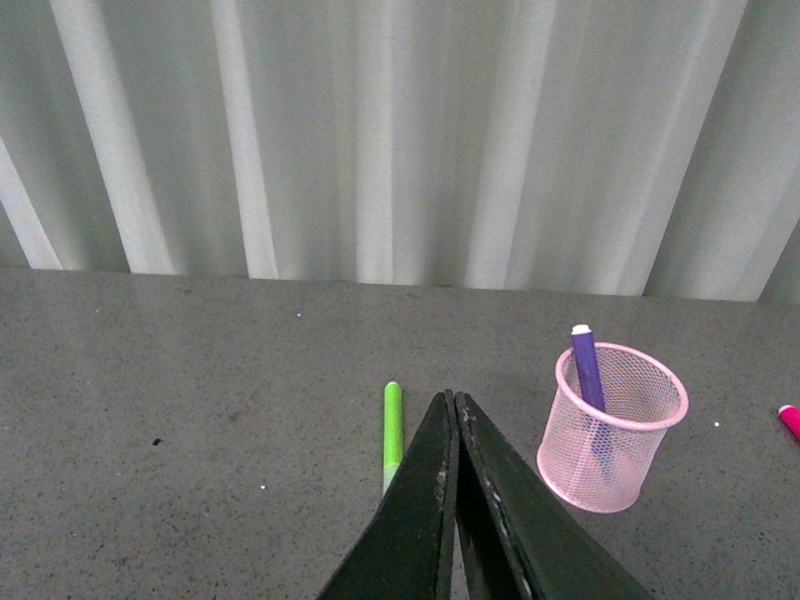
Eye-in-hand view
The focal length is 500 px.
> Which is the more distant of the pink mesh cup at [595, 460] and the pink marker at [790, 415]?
the pink marker
